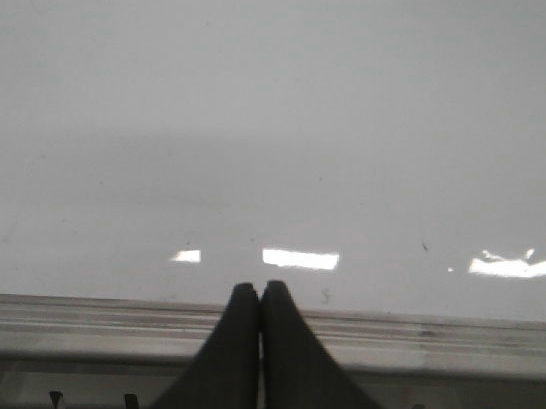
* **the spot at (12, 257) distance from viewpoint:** 16.2 cm
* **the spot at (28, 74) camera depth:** 16.5 cm
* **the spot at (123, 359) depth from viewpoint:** 16.0 cm
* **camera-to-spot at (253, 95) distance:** 17.1 cm
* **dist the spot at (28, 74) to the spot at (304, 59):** 9.5 cm
